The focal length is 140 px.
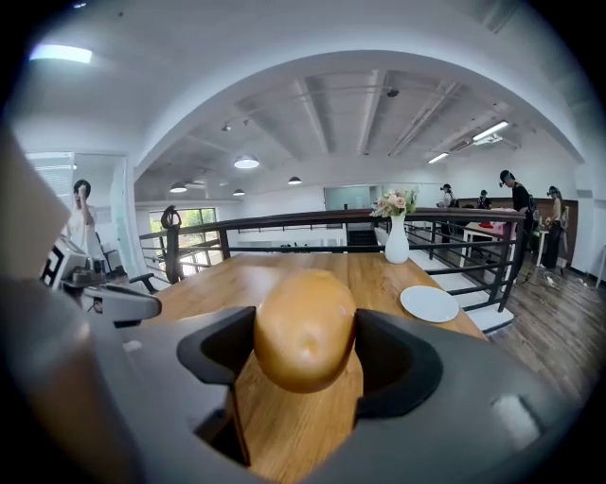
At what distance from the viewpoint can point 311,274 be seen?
3.88 inches

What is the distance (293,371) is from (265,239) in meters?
6.836

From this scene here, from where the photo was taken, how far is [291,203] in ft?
20.057

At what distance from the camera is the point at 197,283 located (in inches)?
19.83

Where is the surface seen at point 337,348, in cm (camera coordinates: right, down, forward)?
(1.8, 6.0, 6.8)

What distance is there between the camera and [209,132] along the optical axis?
9.400 feet

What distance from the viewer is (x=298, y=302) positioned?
0.077 metres

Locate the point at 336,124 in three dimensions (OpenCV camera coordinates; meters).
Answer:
(0.949, -3.514, 3.565)

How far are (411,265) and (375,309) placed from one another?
341 mm

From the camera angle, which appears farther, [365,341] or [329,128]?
[329,128]

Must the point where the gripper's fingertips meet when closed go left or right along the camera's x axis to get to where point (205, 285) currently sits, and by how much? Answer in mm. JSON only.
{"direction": "left", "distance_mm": 381}

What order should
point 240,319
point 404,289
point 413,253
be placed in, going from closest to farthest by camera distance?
point 240,319, point 404,289, point 413,253

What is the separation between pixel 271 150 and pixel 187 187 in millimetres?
3266

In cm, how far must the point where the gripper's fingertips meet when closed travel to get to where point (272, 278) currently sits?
45.4

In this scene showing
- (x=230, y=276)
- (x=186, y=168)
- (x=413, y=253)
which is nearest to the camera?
(x=230, y=276)

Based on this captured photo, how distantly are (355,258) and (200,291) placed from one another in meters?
0.676

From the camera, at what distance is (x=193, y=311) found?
32.8 cm

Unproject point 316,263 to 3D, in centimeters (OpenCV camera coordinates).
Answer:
(5.4, 10.7, 65.9)

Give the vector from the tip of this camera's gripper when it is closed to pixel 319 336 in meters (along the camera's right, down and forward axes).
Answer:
(0.015, -0.003, -0.040)

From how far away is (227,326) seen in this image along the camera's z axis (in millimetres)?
57

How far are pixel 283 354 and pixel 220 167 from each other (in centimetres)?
675.9

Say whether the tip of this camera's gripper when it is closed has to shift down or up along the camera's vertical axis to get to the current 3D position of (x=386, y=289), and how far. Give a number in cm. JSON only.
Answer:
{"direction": "down", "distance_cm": 9.5}

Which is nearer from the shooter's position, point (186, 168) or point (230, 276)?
point (230, 276)

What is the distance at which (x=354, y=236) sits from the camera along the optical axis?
5.160 m

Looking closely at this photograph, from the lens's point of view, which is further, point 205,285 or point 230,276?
point 230,276

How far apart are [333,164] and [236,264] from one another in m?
5.966

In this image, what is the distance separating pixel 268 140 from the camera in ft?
13.233
